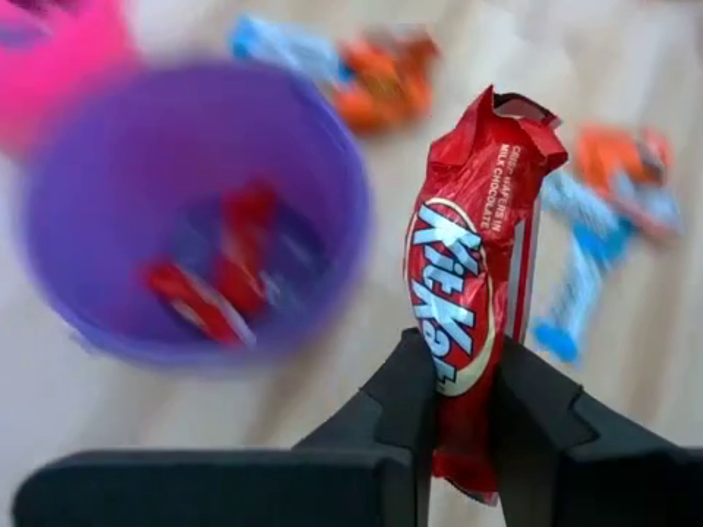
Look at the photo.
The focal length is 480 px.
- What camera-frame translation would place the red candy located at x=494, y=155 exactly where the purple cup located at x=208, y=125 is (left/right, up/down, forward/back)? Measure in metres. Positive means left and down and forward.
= (0.127, -0.058, 0.172)
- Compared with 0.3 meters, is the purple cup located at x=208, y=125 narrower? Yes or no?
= Yes
